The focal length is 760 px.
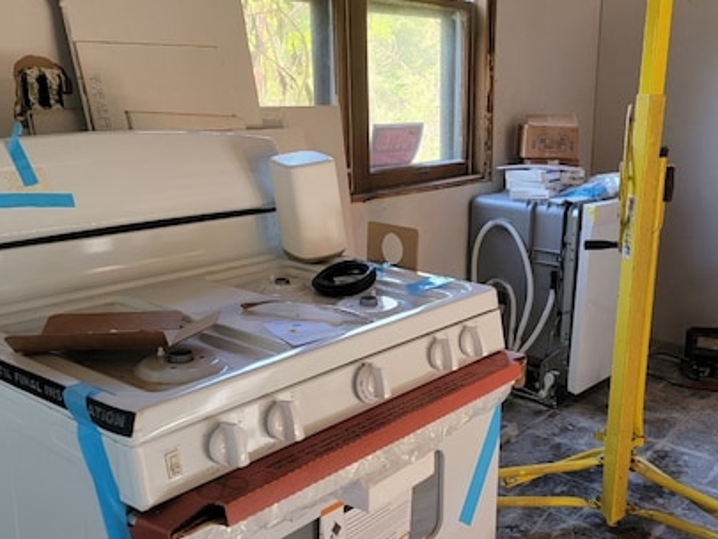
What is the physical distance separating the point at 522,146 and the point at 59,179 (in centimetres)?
268

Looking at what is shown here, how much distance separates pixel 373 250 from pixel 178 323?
1.58 metres

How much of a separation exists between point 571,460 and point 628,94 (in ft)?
8.10

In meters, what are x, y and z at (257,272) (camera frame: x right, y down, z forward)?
(-0.22, 0.01, 1.71)

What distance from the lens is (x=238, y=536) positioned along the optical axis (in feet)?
3.41

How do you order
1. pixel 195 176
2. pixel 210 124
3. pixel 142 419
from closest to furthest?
1. pixel 142 419
2. pixel 195 176
3. pixel 210 124

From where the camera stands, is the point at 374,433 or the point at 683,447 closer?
the point at 374,433

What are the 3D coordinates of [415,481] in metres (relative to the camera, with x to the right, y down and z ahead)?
(0.10, 0.36, 1.29)

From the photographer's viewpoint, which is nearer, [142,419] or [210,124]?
[142,419]

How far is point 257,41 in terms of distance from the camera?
2.68m

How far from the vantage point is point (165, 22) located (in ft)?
6.88

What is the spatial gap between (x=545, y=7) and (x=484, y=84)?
2.23 ft

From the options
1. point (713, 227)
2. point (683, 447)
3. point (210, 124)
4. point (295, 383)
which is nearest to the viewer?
point (295, 383)

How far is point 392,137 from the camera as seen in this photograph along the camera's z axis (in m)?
3.27

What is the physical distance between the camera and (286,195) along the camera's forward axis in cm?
172

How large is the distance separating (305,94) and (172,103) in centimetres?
87

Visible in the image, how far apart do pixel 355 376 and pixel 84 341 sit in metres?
0.40

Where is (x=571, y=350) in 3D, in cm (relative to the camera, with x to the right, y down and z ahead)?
(96, 36, 334)

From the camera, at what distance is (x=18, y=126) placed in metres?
1.56

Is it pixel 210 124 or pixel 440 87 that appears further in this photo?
pixel 440 87

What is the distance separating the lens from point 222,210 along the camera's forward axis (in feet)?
5.68

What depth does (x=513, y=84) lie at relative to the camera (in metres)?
3.73

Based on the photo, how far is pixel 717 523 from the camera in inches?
97.2
